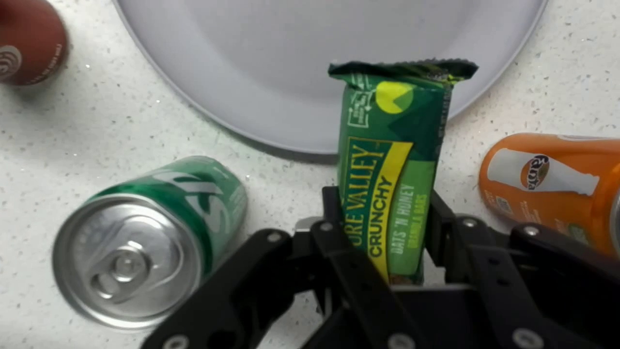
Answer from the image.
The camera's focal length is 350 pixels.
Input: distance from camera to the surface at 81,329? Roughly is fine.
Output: Close to 24 centimetres.
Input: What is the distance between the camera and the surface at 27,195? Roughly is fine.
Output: About 23 centimetres.
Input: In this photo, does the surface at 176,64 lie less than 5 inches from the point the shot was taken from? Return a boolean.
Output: False
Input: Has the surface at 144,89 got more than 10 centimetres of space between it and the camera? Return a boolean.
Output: True
